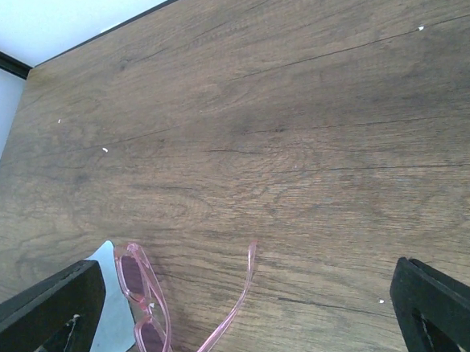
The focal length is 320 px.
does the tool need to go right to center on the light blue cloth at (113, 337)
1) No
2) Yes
1)
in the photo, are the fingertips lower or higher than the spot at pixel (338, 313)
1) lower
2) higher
2)
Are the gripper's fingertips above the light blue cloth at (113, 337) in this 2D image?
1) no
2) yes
2)
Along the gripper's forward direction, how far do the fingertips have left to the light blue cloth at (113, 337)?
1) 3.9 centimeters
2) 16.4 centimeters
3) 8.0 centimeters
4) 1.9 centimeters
2)
